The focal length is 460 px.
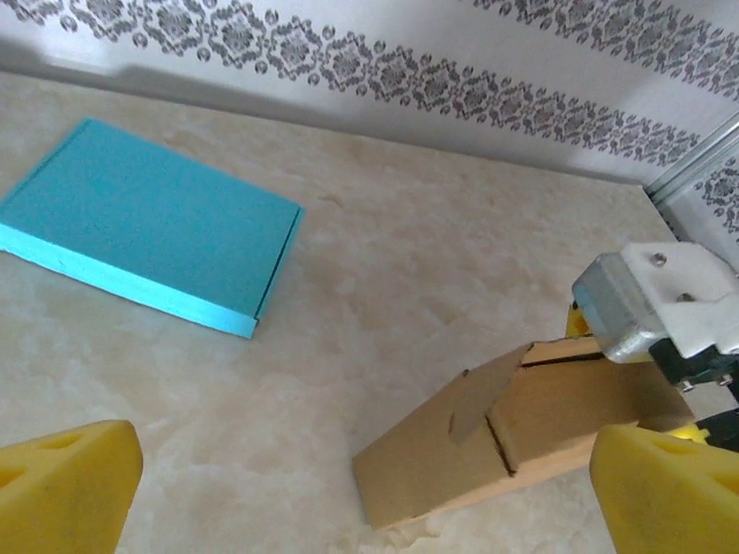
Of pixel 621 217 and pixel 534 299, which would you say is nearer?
pixel 534 299

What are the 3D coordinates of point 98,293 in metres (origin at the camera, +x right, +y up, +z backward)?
(-0.196, -0.010, -0.336)

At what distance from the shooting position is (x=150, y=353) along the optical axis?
1.072 ft

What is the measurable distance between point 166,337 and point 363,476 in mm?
176

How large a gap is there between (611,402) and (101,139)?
1.364 ft

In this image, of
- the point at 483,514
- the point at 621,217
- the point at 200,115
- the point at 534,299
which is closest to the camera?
the point at 483,514

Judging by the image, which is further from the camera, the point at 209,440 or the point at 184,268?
the point at 184,268

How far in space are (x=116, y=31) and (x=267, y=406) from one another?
0.383 metres

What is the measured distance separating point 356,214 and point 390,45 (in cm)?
19.5

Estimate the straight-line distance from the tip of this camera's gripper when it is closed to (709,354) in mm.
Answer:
152

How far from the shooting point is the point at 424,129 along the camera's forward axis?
0.607 metres

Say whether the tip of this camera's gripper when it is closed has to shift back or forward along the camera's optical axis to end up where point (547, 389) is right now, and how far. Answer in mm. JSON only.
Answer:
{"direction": "forward", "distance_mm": 129}

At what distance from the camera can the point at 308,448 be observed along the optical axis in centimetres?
33.1

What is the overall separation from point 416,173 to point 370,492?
37.8 centimetres

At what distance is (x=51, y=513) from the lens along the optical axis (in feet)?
0.229

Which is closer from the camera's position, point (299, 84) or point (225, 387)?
point (225, 387)

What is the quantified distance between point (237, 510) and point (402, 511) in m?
0.107

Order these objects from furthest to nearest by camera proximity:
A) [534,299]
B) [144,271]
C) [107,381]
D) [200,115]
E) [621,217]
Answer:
[621,217] → [534,299] → [200,115] → [144,271] → [107,381]

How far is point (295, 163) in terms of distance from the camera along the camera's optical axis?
1.610 feet

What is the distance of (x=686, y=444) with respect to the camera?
3.15 inches

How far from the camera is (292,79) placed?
1.673ft

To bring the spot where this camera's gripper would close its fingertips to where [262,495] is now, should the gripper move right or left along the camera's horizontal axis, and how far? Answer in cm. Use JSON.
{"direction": "left", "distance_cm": 6.7}

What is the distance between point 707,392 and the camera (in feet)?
1.767

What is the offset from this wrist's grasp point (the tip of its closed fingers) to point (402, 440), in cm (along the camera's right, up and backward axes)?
(2.4, -6.2, -18.1)

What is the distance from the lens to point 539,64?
0.559 metres

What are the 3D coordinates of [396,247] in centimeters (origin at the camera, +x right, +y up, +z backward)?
(3.6, 3.5, -47.8)

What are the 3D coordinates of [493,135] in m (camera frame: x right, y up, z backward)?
(0.187, 0.206, -0.641)
